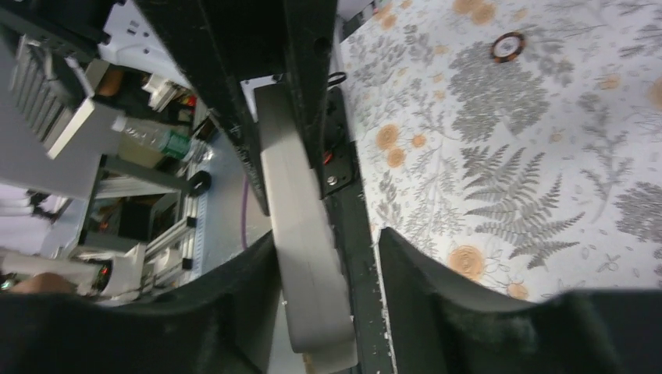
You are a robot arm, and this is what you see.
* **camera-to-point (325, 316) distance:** 104mm
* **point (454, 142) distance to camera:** 417mm
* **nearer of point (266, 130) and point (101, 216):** point (266, 130)
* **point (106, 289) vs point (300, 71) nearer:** point (300, 71)
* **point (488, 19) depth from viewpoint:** 436mm
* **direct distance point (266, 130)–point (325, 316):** 91mm
